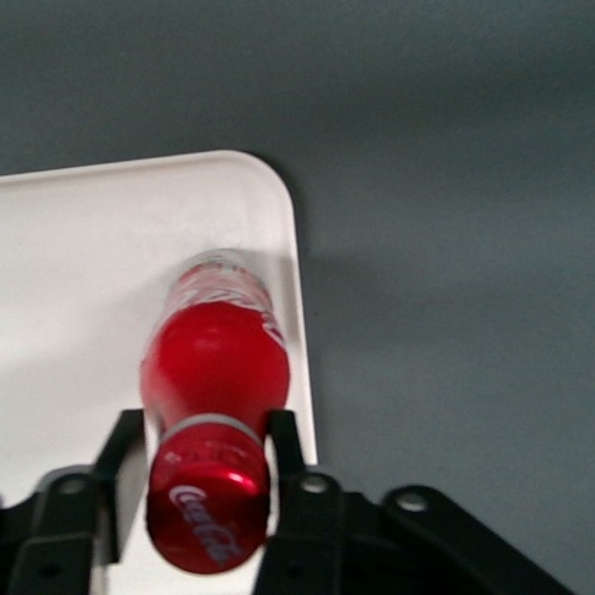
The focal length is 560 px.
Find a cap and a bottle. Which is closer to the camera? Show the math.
Cap: at (207, 508), depth: about 11.4 cm
Bottle: at (214, 375), depth: about 15.6 cm
Compare the depths: 11.4 < 15.6
Answer: cap
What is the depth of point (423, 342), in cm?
30.1
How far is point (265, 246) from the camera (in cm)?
29.0
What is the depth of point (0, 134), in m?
0.28
